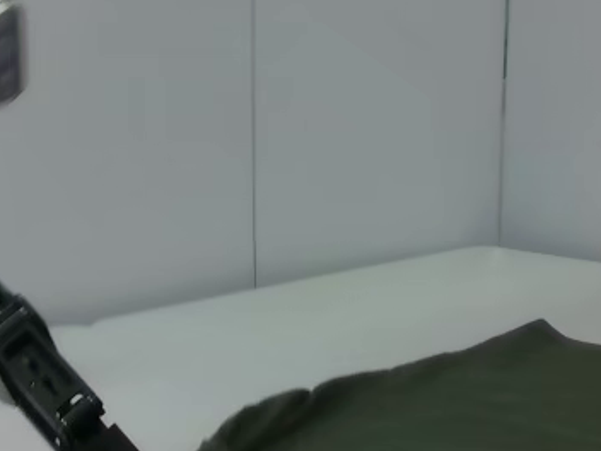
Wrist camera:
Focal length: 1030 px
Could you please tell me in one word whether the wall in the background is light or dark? Light
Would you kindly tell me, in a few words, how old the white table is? Can't tell its age from the photo
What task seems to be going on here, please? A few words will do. Handling a dark green cloth
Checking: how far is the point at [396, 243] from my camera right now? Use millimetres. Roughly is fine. Approx. 1270mm.
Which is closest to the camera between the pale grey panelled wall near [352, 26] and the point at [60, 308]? The point at [60, 308].
